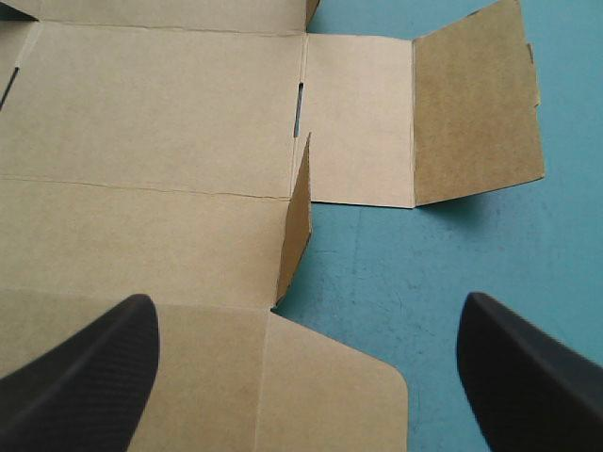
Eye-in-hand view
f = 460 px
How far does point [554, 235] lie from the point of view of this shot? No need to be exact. 37 centimetres
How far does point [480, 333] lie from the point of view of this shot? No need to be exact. 11 centimetres
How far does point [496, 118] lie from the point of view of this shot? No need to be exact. 36 centimetres
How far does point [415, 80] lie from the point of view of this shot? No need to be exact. 44 centimetres
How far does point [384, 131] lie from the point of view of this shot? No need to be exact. 42 centimetres
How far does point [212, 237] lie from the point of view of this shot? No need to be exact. 37 centimetres
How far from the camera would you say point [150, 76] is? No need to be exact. 45 centimetres
